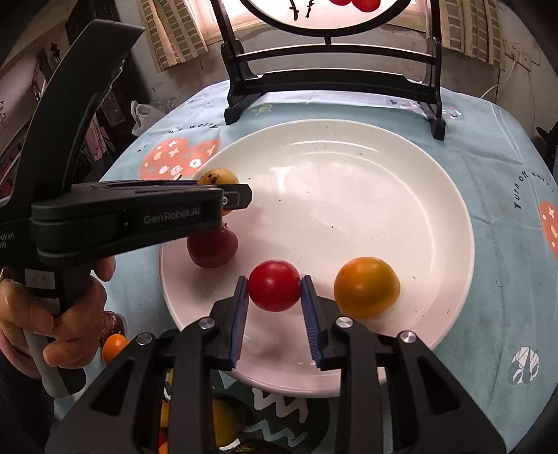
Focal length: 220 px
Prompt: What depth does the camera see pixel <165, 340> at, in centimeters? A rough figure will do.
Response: 7 cm.

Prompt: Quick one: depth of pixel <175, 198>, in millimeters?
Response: The depth is 72 mm.

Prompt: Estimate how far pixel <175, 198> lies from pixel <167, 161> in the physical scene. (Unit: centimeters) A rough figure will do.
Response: ~28 cm

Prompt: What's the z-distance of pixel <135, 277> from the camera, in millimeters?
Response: Depth: 189 mm.

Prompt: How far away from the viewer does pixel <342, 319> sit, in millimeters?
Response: Roughly 79 mm from the viewpoint.

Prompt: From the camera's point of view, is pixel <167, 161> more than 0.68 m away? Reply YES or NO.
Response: NO.

